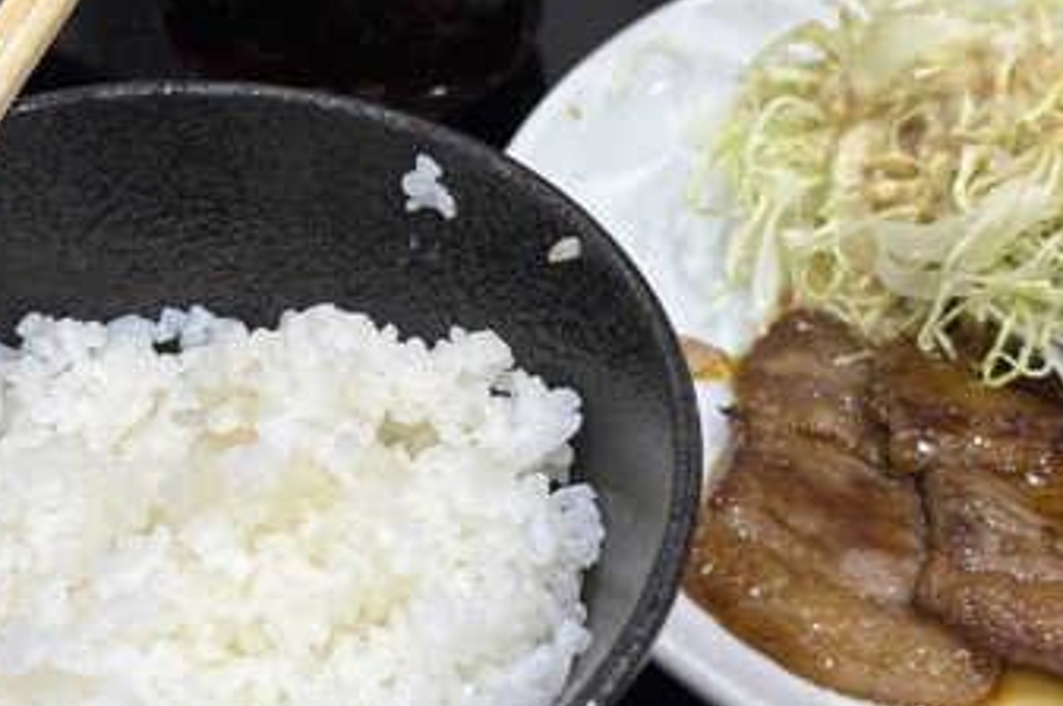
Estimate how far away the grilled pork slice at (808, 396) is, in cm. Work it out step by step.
Edge pixels: (732, 387), (871, 387)
Physical size ≈ 2.7 cm
Size in pixels = 871 - 732 = 139 px
Focal length ≈ 2000 px
Depth = focal length · physical size / size in pixels = 2000 · 2.7 / 139 = 38.8 cm
